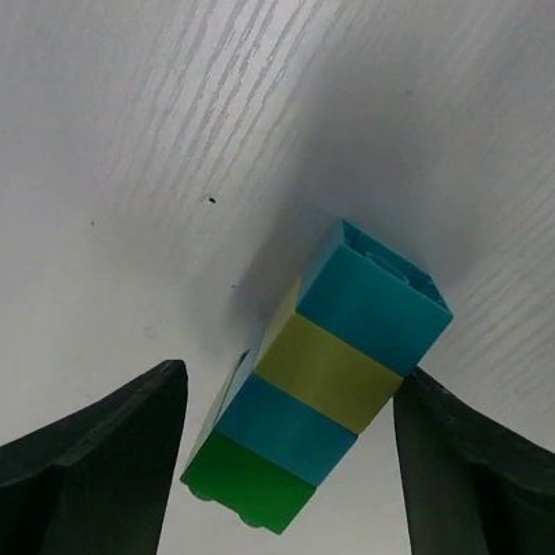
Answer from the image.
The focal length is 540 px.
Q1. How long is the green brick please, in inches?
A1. 1.2

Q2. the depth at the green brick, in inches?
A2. 5.5

